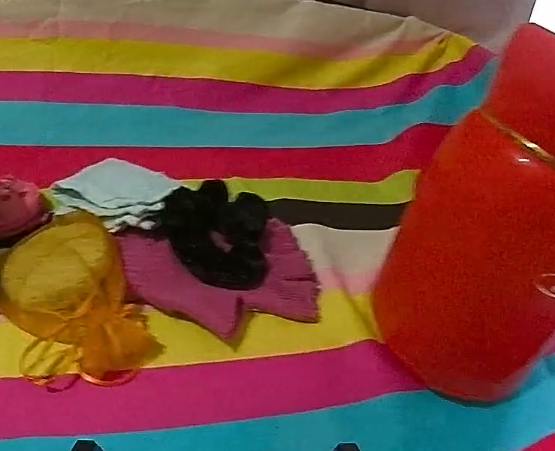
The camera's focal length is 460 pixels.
What distance separates the spot at (91, 270) from the camera?

26.7 centimetres

Need the farther of the spot at (167, 433) and the spot at (215, 158) from the camera.

the spot at (215, 158)

Work out how far the spot at (530, 70) is from the camera's viewpoint.

19.7 centimetres

